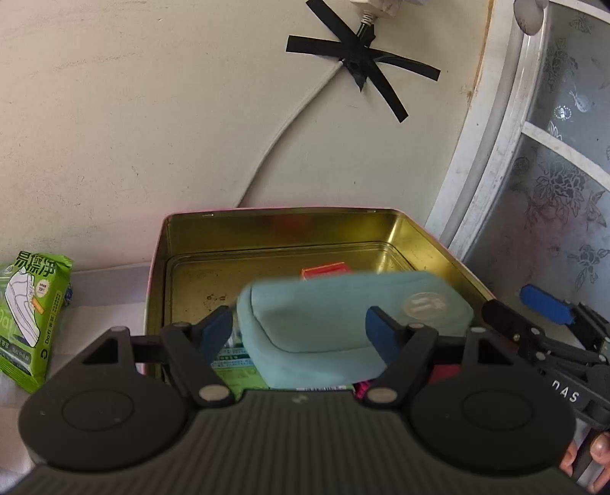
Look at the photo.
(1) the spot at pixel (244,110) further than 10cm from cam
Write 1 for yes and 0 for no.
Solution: 1
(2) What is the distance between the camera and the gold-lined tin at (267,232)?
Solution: Approximately 0.309m
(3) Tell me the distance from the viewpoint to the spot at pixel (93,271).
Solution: Approximately 0.255m
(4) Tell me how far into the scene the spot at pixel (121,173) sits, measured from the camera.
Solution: Approximately 0.225m
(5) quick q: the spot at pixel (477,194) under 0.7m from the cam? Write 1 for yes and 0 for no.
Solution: 1
